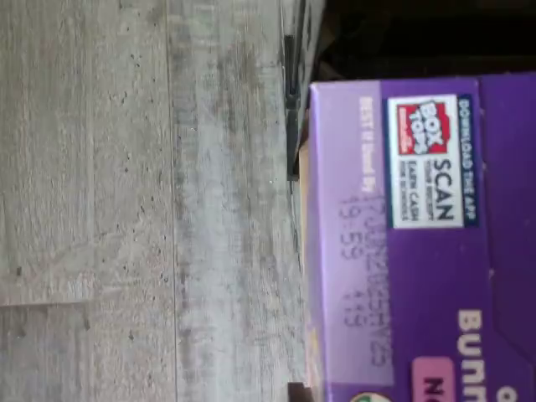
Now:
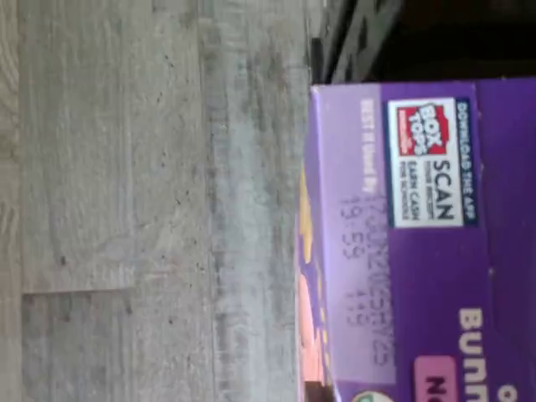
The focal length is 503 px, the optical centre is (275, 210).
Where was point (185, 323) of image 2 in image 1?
[147, 339]
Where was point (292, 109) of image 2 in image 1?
[265, 111]
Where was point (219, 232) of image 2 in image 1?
[185, 241]
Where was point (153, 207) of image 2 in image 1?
[115, 214]
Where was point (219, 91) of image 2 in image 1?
[187, 92]
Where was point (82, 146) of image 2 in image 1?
[41, 149]
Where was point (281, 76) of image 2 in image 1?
[254, 76]
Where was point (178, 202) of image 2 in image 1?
[142, 209]
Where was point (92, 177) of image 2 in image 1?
[51, 183]
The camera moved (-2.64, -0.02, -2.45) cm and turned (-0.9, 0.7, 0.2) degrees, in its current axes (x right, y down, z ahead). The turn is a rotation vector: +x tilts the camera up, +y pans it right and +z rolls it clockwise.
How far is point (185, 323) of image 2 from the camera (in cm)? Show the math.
Match in image 1: (147, 339)
Lens distortion: small
Corrected for the turn = (147, 339) rotated by (0.9, -0.7, -0.2) degrees = (141, 331)
Parallax in x = 141 - 185 = -44 px
Pixels from centre = 141 - 275 = -134 px
Depth = (focal length · move right - pixels from centre · move ahead) / parallax = (503 · (-2.64) - (-134) · (-2.45)) / (-44) = (-1327.92 - 328.3) / (-44) = -1656.22 / (-44) = 37.6 cm
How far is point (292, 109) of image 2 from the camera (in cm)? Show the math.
Match in image 1: (265, 111)
Lens distortion: small
Corrected for the turn = (265, 111) rotated by (0.9, -0.7, -0.2) degrees = (258, 103)
Parallax in x = 258 - 292 = -34 px
Pixels from centre = 258 - 275 = -17 px
Depth = (focal length · move right - pixels from centre · move ahead) / parallax = (503 · (-2.64) - (-17) · (-2.45)) / (-34) = (-1327.92 - 41.65) / (-34) = -1369.57 / (-34) = 40.3 cm
